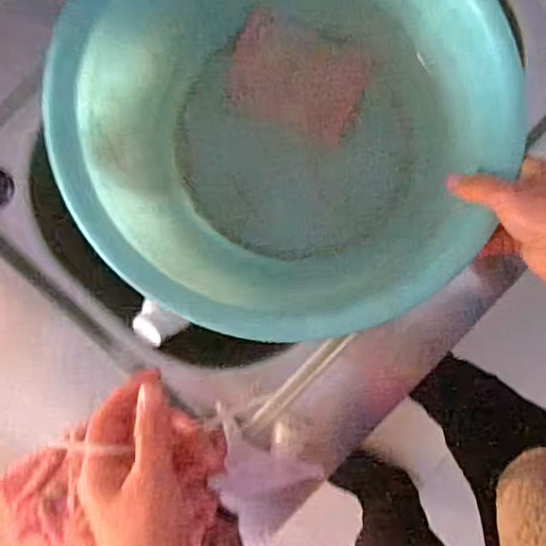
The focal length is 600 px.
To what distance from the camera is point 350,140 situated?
0.56 meters

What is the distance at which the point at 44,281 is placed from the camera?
1.857 feet

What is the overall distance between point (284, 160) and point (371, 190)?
0.289 feet

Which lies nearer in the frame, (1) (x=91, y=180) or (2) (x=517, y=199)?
(2) (x=517, y=199)

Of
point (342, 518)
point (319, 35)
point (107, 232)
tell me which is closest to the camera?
point (107, 232)

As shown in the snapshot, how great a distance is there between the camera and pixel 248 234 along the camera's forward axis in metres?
0.57

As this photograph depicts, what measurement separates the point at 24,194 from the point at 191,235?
15.6 centimetres

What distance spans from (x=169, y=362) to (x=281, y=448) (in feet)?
0.43

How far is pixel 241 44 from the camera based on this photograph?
53.5 cm

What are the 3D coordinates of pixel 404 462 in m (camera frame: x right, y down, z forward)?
(0.280, 0.399, 1.239)

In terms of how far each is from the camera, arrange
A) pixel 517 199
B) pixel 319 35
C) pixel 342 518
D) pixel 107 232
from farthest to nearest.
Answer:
pixel 342 518
pixel 319 35
pixel 107 232
pixel 517 199

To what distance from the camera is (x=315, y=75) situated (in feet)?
1.80

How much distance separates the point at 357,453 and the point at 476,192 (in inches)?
36.24

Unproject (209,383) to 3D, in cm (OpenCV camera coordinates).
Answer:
(-5.8, 10.4, 57.7)

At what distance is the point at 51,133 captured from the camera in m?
0.45

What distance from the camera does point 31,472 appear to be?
0.54 metres

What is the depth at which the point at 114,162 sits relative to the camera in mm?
497

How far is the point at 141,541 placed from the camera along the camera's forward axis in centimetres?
34.2

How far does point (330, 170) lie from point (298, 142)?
4.0cm

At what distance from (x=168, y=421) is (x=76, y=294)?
0.742ft

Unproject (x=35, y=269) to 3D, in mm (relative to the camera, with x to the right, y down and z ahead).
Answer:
(-209, -3, 565)

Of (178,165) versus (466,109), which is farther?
(178,165)
